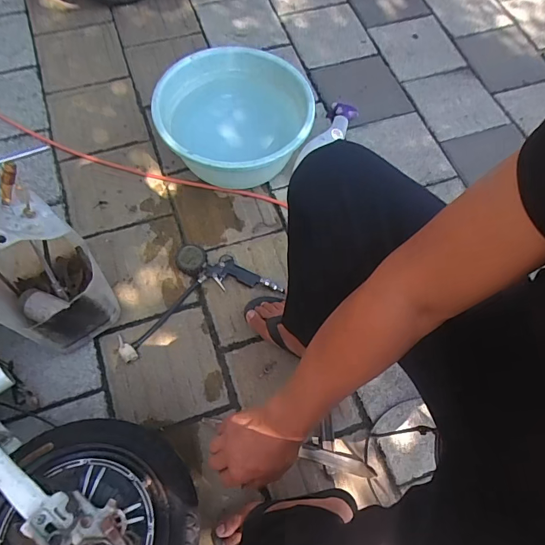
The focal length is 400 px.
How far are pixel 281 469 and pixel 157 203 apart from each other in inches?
28.57

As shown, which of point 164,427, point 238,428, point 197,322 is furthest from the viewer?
point 197,322

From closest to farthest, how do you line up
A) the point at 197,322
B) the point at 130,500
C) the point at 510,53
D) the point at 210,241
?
the point at 130,500
the point at 197,322
the point at 210,241
the point at 510,53

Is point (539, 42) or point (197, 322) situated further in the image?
point (539, 42)

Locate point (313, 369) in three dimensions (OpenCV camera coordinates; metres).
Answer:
(0.044, 0.106, 0.419)

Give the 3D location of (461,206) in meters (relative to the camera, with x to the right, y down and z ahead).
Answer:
(0.149, -0.050, 0.318)

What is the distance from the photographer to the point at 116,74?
45.21 inches

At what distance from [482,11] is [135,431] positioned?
1.576 m

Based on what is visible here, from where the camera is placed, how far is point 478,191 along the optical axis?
31.2cm

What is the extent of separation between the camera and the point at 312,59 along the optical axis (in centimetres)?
118.4

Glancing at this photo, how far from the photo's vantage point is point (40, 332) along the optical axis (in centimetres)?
73.0

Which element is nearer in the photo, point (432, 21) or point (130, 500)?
point (130, 500)

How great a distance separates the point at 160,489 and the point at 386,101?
1111 mm

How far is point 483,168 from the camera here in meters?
1.066

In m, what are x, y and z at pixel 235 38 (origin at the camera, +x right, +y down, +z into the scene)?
(-0.107, -0.670, 1.218)

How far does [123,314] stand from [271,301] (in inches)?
12.88

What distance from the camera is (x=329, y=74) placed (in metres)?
1.178

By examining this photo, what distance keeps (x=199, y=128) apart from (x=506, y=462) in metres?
0.927

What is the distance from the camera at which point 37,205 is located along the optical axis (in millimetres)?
701

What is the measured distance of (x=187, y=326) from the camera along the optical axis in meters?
0.881

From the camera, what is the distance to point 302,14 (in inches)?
49.12

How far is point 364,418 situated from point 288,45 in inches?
40.62

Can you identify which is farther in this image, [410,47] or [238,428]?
[410,47]
